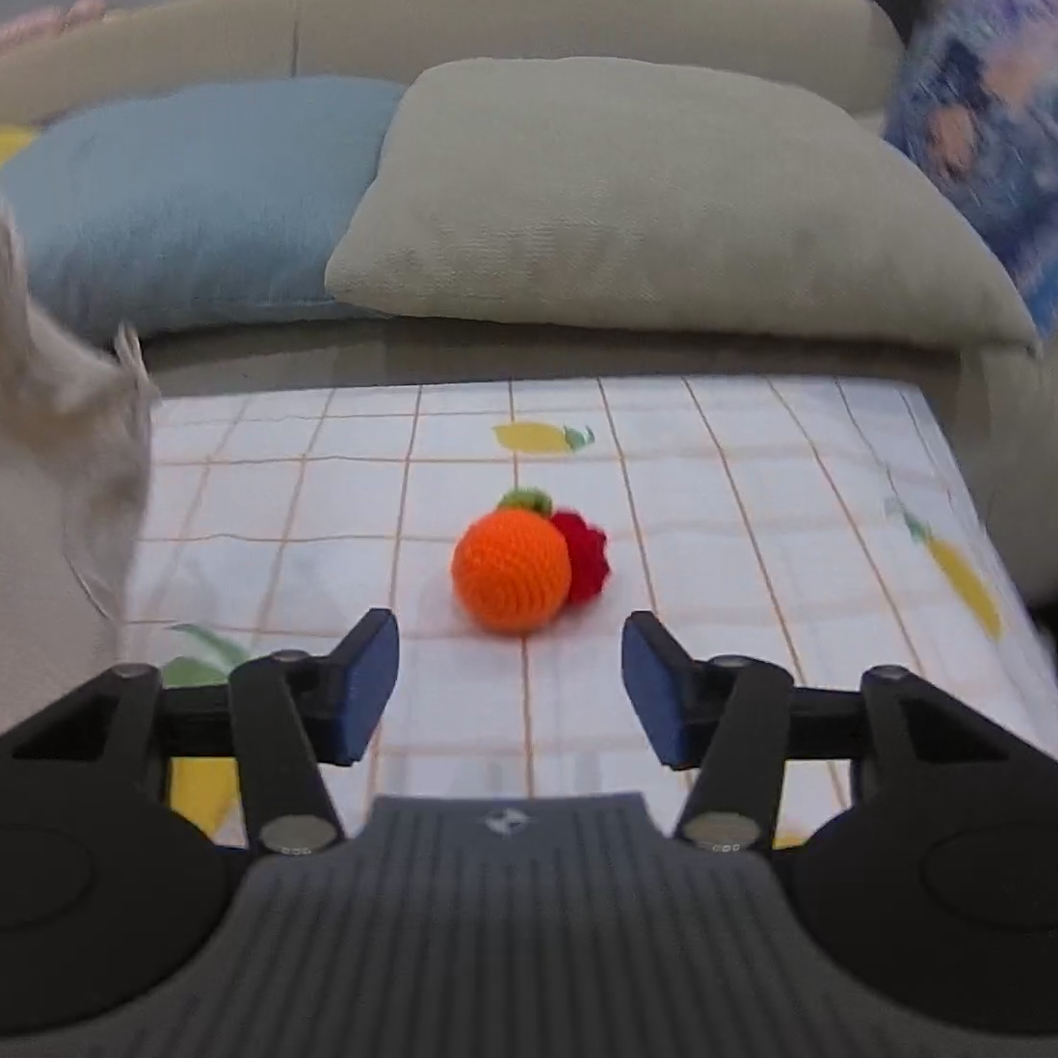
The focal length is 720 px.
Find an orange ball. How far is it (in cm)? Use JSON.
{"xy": [510, 568], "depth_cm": 24.3}
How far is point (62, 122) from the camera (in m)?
0.58
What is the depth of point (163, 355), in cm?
45.1
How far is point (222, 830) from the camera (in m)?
0.18
